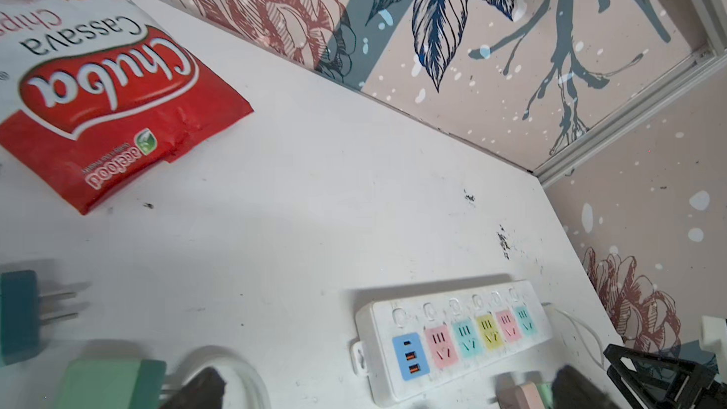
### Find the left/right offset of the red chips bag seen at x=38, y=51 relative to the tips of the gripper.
Probably 9.3 inches to the left.

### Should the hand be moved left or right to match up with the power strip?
Easy: right.

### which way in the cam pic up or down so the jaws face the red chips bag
Camera frame says up.

